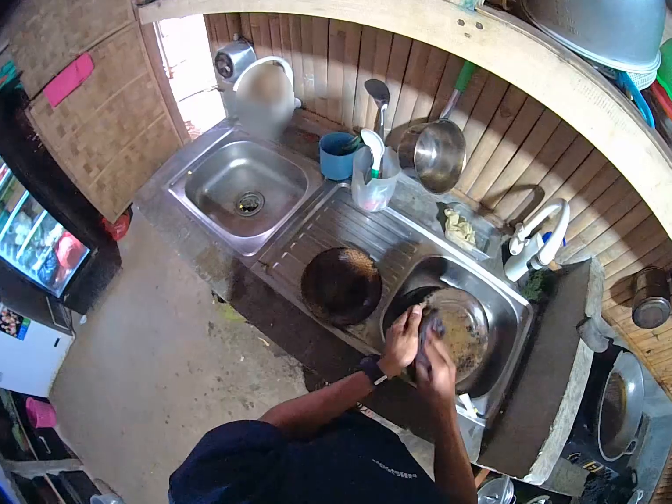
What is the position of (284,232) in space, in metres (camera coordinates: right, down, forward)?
(-0.142, -0.054, 0.732)

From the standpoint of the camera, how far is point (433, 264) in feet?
2.61

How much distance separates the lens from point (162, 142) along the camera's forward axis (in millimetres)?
1593

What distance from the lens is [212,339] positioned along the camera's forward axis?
1430mm

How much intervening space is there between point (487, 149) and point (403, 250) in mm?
352

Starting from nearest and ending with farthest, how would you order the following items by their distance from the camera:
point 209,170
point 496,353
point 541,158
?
point 541,158, point 496,353, point 209,170

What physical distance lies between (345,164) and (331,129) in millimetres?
200

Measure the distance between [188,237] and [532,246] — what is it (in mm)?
952

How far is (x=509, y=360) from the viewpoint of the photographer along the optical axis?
0.58 metres

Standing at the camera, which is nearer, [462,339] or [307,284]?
[462,339]

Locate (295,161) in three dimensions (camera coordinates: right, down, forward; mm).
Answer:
(-136, -300, 857)

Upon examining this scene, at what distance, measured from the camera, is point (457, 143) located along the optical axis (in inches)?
22.83

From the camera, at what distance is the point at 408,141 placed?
56.8 cm

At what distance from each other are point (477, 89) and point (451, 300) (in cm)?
45.5

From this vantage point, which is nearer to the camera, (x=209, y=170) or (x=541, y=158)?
(x=541, y=158)

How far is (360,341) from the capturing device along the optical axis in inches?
23.92

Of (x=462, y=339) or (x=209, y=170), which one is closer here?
(x=462, y=339)

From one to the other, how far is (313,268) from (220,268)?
25.3cm

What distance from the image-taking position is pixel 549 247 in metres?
0.38

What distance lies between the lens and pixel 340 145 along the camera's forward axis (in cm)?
74.5

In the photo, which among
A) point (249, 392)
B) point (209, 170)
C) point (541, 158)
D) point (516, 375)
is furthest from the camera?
point (249, 392)

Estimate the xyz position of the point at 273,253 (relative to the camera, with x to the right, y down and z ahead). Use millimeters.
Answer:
(-166, 3, 705)

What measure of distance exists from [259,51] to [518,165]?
34.41 inches
